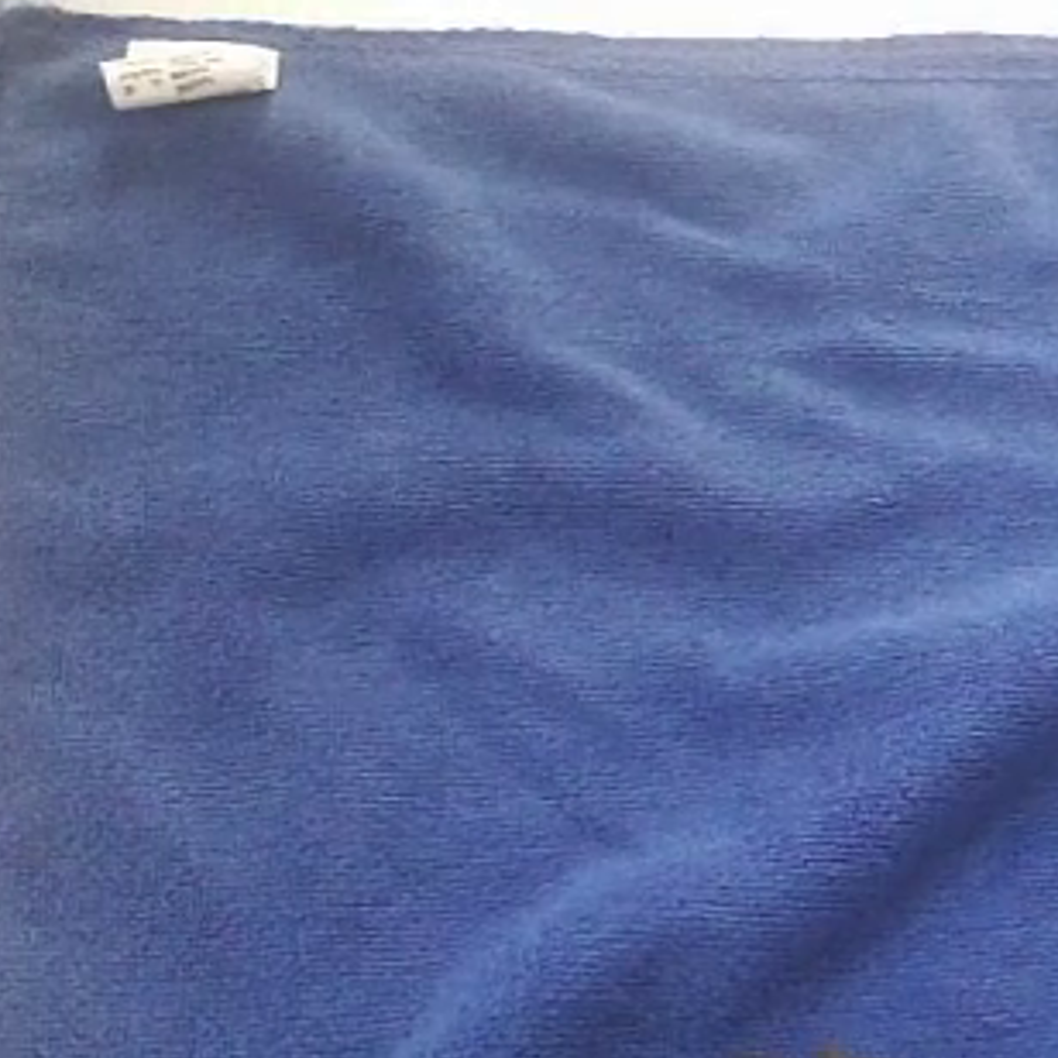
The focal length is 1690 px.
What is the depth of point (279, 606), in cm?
27.3
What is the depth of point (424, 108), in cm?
32.3
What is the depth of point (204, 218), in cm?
31.4
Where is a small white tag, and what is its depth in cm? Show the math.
Position in the image: (183, 73)
Opposite edges: (101, 73), (276, 73)
Size in the image = 276 − 101 = 175 px
Physical size ≈ 3.2 cm
Distance from the camera = focal length × physical size ÷ size in the image = 1690 × 3.2 ÷ 175 = 30.9 cm
